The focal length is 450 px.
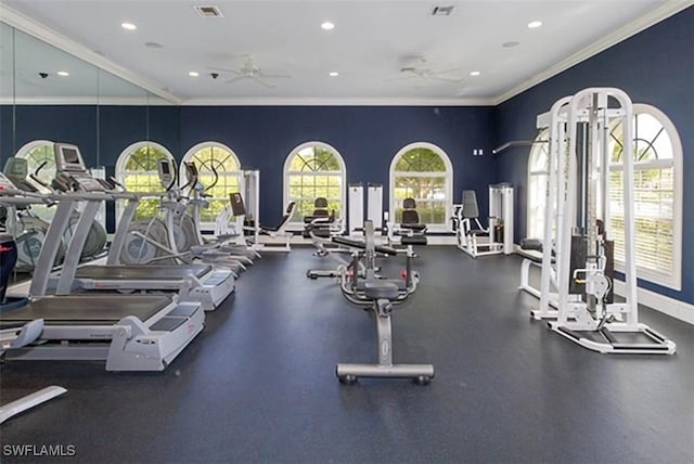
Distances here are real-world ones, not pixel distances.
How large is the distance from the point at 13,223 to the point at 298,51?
13.7 feet

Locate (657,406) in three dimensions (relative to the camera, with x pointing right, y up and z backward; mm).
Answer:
(1704, -954, -2475)

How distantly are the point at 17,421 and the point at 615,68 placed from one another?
256 inches

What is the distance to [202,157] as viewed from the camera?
980 centimetres

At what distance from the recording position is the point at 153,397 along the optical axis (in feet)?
8.45

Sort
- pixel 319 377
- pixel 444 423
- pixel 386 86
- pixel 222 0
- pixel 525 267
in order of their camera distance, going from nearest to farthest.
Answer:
pixel 444 423 → pixel 319 377 → pixel 222 0 → pixel 525 267 → pixel 386 86

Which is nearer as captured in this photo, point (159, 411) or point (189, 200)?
point (159, 411)

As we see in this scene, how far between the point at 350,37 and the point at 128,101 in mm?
4563

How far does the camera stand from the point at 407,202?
9234mm

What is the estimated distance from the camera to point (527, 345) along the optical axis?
136 inches

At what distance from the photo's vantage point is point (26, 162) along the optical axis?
215 inches

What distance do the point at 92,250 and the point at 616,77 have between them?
7.28 meters

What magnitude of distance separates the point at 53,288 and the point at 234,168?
19.7 feet

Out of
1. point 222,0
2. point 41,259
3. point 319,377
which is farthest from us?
point 222,0

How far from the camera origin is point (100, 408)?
2.45 meters

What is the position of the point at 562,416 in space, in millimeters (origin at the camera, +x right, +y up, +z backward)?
(1125, -966, -2357)

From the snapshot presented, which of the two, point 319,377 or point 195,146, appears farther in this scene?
point 195,146

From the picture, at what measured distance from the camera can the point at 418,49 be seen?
19.9 ft

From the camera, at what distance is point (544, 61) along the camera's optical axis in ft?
21.6

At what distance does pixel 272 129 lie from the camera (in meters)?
9.62

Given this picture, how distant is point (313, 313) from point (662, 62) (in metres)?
4.35

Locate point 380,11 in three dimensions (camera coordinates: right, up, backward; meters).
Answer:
(0.35, 2.32, -4.75)

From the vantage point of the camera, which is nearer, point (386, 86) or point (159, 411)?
point (159, 411)
